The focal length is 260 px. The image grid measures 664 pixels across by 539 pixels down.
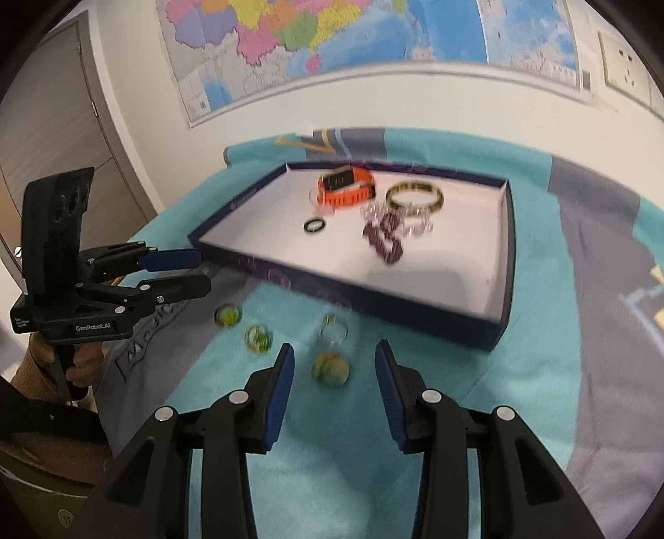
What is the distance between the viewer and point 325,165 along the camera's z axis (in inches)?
12.18

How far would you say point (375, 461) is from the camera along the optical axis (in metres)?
0.103

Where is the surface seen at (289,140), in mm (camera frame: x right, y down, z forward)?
(-86, -288, 436)

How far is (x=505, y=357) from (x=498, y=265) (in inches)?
3.12

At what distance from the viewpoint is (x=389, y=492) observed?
9.0cm

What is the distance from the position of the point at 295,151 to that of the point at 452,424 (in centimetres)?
50.6

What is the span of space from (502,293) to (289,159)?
461 mm

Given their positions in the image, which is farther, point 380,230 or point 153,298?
point 380,230

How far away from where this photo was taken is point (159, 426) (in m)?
0.055

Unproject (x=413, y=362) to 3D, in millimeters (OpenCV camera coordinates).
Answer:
(46, 44, 136)

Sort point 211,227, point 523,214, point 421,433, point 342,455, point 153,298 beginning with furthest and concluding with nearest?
point 211,227 > point 523,214 > point 153,298 > point 342,455 > point 421,433

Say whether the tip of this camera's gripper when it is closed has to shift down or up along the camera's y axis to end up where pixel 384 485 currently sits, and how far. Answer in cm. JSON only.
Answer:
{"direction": "down", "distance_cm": 5.9}

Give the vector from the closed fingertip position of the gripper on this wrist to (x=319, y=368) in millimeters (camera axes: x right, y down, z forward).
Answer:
(-9, 10, 9)

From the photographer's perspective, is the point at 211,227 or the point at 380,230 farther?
the point at 211,227

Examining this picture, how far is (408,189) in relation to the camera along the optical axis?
264 mm

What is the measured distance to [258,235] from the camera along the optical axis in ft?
0.866

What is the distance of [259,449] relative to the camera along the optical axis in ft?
0.207

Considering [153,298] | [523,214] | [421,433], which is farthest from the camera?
[523,214]

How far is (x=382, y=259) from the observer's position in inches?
7.79

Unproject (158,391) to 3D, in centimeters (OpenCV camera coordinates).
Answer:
(-13.8, 8.2, 15.3)

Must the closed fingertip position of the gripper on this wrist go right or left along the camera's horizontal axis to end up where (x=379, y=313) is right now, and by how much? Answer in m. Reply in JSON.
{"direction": "right", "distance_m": 0.027}

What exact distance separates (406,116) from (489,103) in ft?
0.429

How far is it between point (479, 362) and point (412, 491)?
80 millimetres

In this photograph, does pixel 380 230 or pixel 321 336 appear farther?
pixel 380 230

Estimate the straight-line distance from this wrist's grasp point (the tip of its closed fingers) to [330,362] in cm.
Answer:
1.0

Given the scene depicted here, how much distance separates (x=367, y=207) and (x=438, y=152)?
0.168 meters

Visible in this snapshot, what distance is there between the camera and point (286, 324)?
6.95 inches
